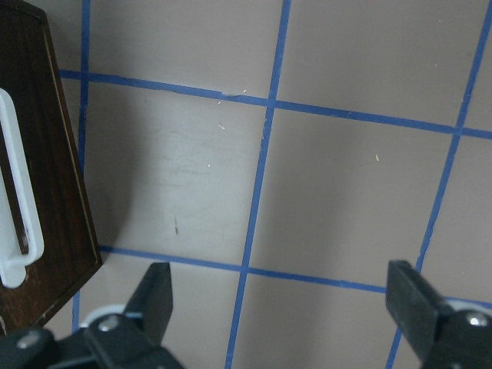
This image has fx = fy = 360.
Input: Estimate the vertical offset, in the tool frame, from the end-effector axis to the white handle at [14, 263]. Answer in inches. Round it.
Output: down 3 in
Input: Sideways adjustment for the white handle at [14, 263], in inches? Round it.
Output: left 9 in
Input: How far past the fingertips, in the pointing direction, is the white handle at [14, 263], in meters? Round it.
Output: 0.15 m
